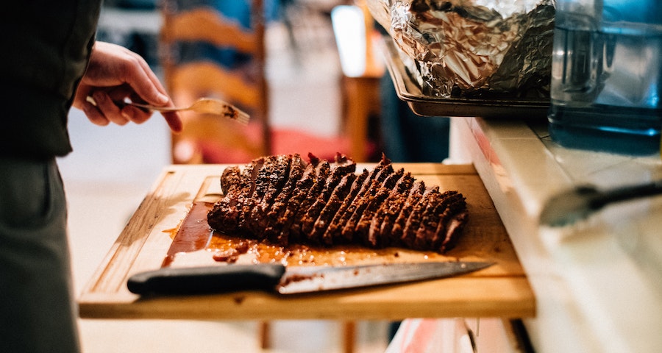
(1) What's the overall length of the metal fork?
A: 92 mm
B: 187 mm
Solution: B
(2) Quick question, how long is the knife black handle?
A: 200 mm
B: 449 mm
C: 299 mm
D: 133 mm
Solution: D
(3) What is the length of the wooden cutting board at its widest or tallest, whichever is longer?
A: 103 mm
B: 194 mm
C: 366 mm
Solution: C
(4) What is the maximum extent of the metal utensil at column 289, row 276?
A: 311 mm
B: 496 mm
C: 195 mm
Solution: A
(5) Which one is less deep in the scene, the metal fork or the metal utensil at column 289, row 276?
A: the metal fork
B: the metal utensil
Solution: B
